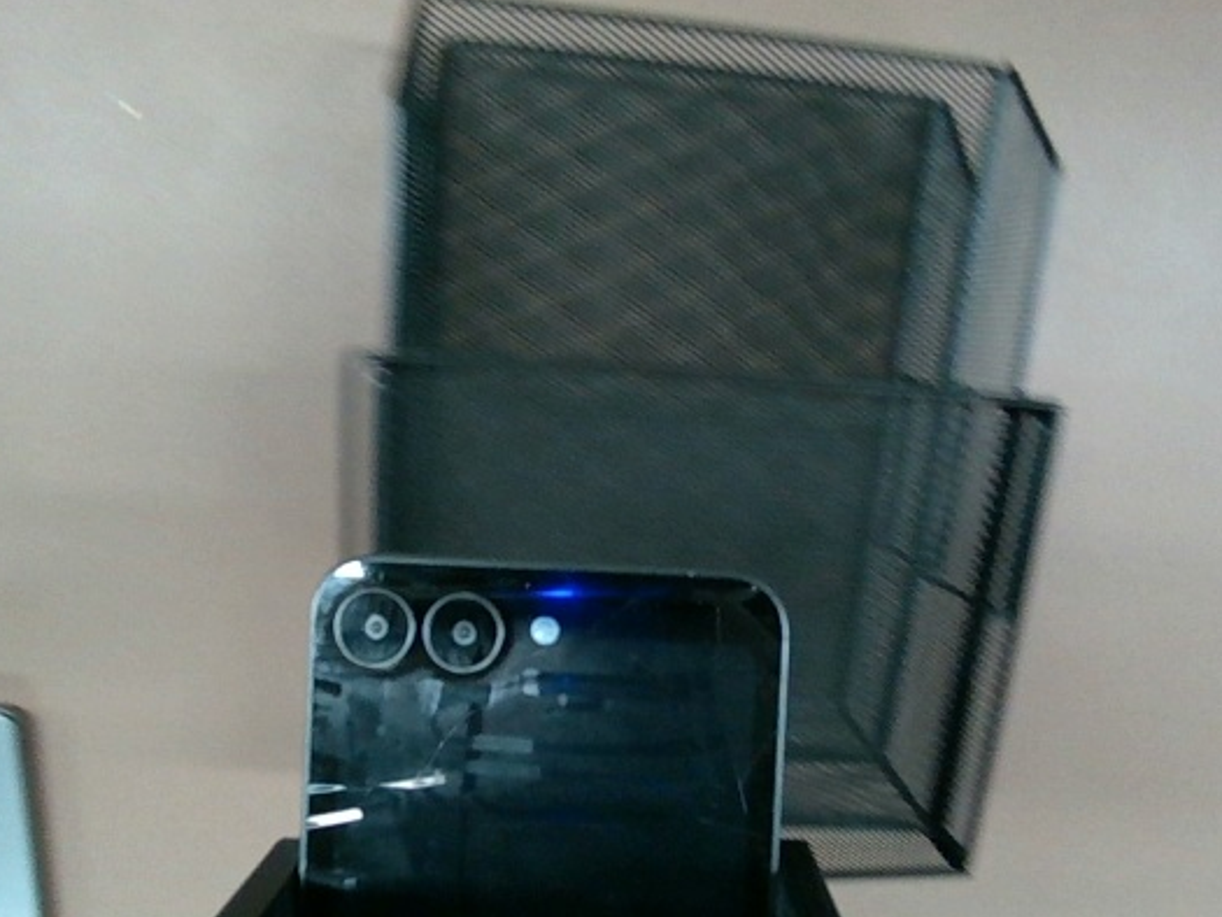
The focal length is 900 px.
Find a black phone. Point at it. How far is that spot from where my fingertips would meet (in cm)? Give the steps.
Where the fingertips would meet: at (549, 876), depth ≈ 16.4 cm
Black phone: at (548, 743), depth ≈ 14.1 cm
Forward = object depth − fingertip depth = 14.1 − 16.4 = -2.3 cm
Right of the fingertips ≈ 0.1 cm
Down from the fingertips ≈ -2.9 cm
Distance = √(forward² + right² + down²) = √((-2.3)² + 0.1² + (-2.9)²) = 3.7 cm
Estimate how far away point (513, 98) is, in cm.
41.8
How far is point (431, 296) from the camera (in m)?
0.437
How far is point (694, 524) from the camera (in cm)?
47.8
